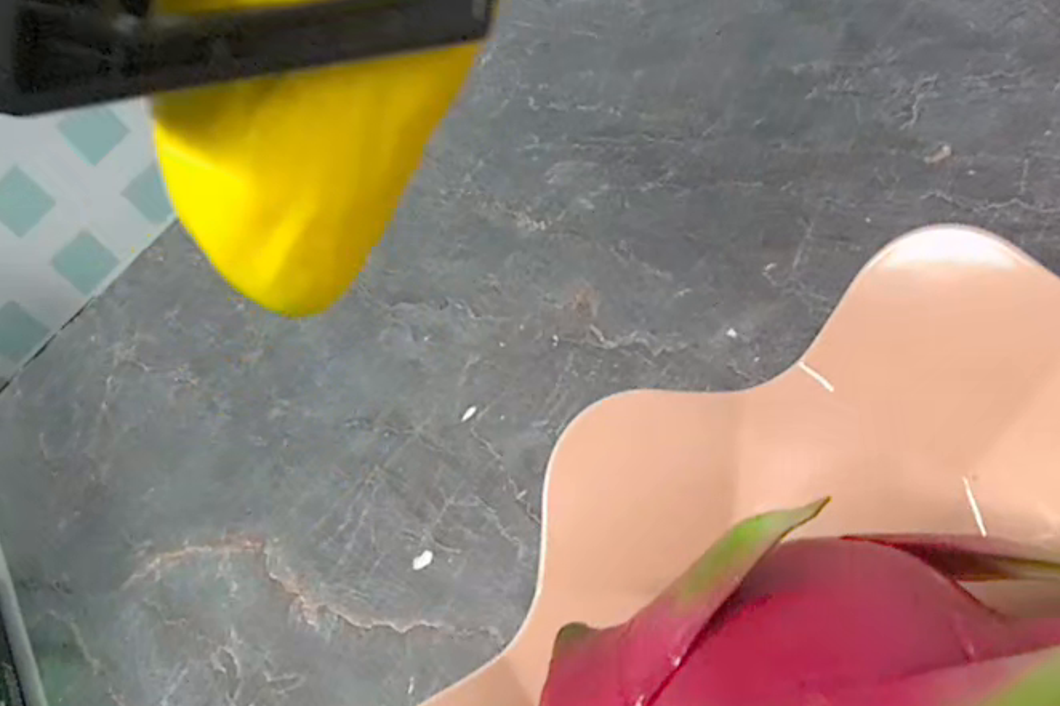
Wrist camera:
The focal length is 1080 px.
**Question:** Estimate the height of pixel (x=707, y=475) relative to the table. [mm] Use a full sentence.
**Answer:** Relative to the table, the height of pixel (x=707, y=475) is 52 mm.

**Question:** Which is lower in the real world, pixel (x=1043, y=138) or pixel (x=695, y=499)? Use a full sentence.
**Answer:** The one that's lower is pixel (x=1043, y=138).

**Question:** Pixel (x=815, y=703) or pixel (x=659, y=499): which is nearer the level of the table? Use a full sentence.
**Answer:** The one that's lower is pixel (x=659, y=499).

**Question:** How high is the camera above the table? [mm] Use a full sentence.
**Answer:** The camera is 261 mm above the table.

